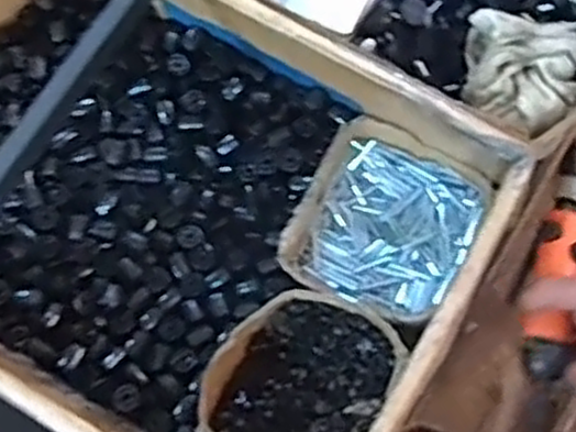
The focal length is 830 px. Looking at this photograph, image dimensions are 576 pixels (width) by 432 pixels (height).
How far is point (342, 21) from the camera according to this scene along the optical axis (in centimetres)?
78.9

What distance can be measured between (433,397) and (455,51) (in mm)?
330

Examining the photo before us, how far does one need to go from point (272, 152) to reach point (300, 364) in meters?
0.188

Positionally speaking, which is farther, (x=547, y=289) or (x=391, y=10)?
(x=391, y=10)

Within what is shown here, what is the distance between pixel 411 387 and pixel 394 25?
362mm

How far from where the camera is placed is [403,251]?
0.738 meters

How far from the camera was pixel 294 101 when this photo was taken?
2.508 ft

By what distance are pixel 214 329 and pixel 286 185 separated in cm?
13.9

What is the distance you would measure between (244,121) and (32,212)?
7.99 inches

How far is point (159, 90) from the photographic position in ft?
2.596

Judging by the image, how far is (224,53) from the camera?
2.559 feet

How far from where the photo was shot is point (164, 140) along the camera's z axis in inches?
31.06

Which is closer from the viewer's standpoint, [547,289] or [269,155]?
[547,289]

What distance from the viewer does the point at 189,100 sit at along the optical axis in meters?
0.783

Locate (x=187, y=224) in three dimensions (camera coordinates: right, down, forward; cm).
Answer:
(-8.9, 0.6, 77.4)

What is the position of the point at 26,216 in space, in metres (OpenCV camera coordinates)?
(-0.228, -0.003, 0.770)

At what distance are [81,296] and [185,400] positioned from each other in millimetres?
126

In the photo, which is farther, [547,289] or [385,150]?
[385,150]

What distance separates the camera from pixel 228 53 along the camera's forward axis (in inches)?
30.69

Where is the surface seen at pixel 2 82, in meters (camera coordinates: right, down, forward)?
(-0.263, -0.126, 0.797)

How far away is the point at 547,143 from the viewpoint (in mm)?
669
